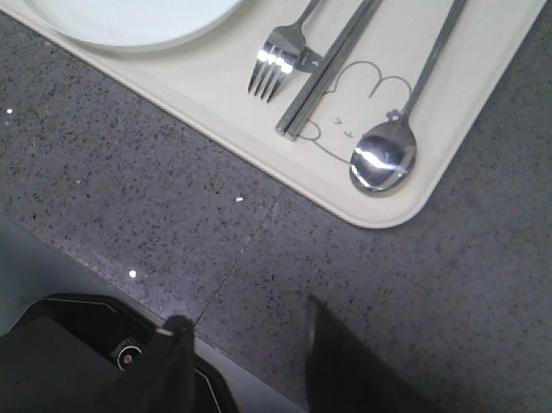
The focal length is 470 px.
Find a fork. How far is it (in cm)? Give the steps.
Position in the image: (280, 53)
Opposite edges: (269, 36), (300, 56)
Size in the image = √((300 - 269)² + (56 - 36)²) = 37 px
Actual size ≈ 2.4 cm
Depth = focal length × actual size / size in the image = 470 × 2.4 / 37 = 30.5 cm
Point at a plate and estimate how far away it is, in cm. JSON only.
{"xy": [115, 24], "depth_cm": 32.2}
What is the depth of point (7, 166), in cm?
30.3
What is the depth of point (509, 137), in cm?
29.9
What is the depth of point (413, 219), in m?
0.288
